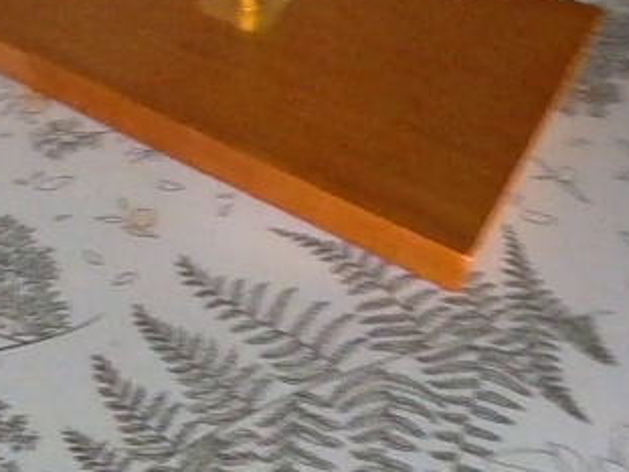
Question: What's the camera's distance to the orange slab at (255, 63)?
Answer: Approx. 25.1 centimeters.

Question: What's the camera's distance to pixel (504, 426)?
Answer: Approx. 20.4 centimeters.

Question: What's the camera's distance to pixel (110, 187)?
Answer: Approx. 24.1 centimeters.

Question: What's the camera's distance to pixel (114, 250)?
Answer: Approx. 22.7 centimeters.

